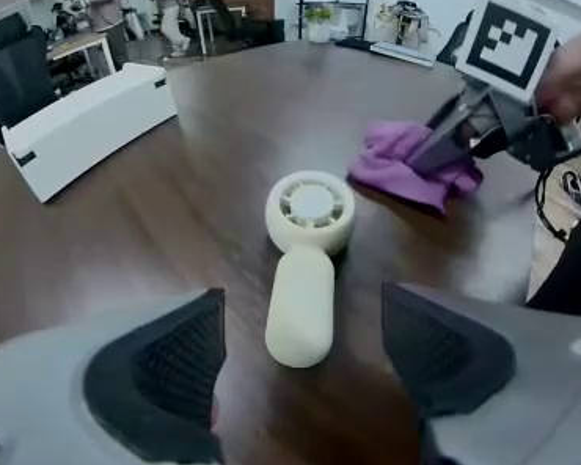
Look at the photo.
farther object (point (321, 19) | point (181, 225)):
point (321, 19)
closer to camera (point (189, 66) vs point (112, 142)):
point (112, 142)
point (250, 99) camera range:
378 mm
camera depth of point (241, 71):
478 mm
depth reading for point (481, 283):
177 mm
